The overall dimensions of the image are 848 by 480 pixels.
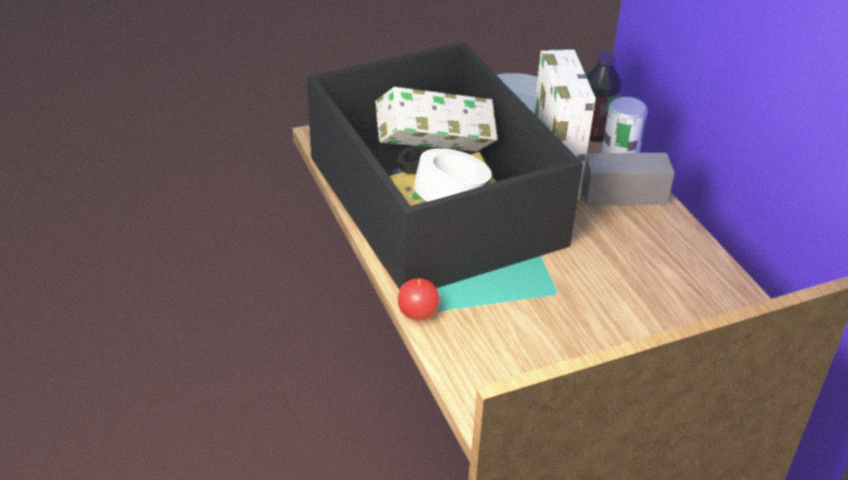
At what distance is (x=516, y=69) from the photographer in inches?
152.03

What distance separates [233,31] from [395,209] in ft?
8.611

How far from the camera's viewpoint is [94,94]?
3.663 meters

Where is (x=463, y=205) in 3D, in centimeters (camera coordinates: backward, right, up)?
(-158.7, 5.9, 5.1)

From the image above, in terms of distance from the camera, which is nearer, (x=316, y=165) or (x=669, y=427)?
(x=669, y=427)

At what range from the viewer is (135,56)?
12.655 feet

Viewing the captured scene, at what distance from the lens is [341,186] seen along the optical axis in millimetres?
1800

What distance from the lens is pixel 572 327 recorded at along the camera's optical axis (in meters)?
1.617

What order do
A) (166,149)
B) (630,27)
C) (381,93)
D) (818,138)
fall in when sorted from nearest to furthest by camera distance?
(818,138) → (381,93) → (630,27) → (166,149)

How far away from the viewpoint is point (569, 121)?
1.742 m

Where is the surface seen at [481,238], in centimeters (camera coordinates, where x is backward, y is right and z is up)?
(-164.9, 8.9, 0.2)

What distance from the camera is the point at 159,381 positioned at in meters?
2.685

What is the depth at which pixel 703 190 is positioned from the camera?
201.5 centimetres

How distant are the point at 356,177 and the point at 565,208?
33.6cm

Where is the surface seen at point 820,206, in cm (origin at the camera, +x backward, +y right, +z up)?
(-171.6, 63.5, 5.4)

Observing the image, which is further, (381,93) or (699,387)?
(381,93)

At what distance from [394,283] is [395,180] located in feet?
0.586

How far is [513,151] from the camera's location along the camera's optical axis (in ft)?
5.989

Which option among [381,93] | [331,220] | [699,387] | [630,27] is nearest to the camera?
[699,387]

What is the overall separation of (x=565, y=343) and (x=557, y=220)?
21.6cm

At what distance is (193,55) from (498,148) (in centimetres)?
227.5

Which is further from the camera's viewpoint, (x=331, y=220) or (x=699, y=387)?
(x=331, y=220)

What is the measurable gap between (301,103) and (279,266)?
0.832 meters
